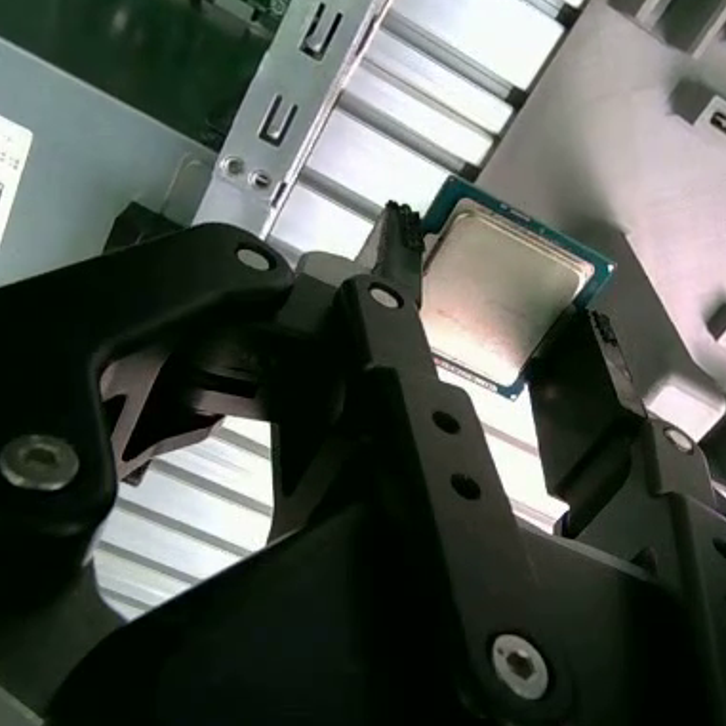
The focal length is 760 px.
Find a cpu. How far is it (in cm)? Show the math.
Position in the image: (509, 300)
Opposite edges: (452, 367), (532, 220)
Size in the image = √((532 − 452)² + (367 − 220)²) = 167 px
Real size ≈ 3.3 cm
Depth = focal length × real size / size in the image = 760 × 3.3 / 167 = 15.0 cm
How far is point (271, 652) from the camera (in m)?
0.06
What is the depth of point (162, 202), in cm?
19.5
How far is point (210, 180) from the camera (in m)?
0.19
